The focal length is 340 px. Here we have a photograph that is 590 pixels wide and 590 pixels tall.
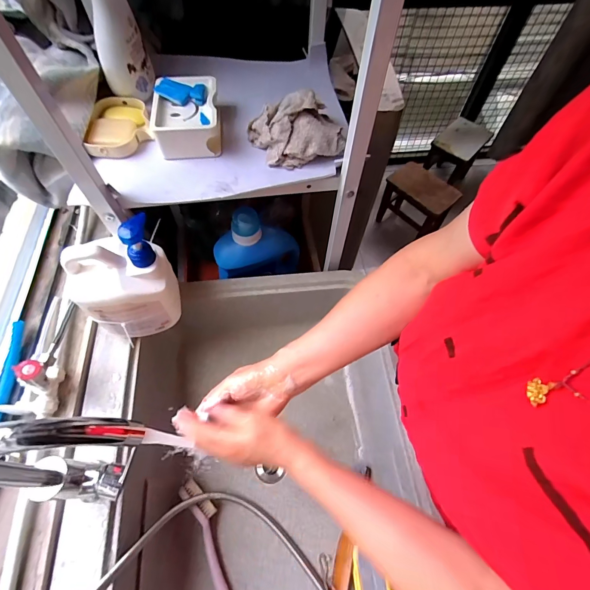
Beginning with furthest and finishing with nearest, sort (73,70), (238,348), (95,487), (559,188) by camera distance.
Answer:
(238,348) > (73,70) > (95,487) > (559,188)

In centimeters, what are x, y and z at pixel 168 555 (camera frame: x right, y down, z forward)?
(-23.7, 49.0, 63.4)

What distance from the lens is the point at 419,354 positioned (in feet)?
1.121

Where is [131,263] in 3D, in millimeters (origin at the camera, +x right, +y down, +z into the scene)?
(-247, -48, 509)

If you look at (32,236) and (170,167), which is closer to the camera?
(170,167)

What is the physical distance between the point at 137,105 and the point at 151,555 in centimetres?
81.1

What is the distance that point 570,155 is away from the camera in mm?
208

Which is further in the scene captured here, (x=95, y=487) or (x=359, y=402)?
(x=359, y=402)

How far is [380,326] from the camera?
0.401 metres

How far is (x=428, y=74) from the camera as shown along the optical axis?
64.93 inches

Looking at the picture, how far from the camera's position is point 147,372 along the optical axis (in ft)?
2.466

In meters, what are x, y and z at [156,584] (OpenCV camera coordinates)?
(-0.244, 0.510, 0.593)

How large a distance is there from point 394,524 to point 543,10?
2.159 meters

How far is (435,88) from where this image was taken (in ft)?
5.619

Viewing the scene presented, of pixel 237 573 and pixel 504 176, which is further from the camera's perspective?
pixel 237 573

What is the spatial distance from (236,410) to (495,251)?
0.330m

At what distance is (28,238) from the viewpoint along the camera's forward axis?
0.663m

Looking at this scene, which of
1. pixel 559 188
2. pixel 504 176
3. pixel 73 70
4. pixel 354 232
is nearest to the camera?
pixel 559 188

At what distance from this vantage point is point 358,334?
16.04 inches

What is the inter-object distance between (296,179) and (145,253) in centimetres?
25.3

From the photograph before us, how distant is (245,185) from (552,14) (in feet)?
6.394

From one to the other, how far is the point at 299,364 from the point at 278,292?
0.966 ft

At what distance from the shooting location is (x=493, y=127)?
1912 mm
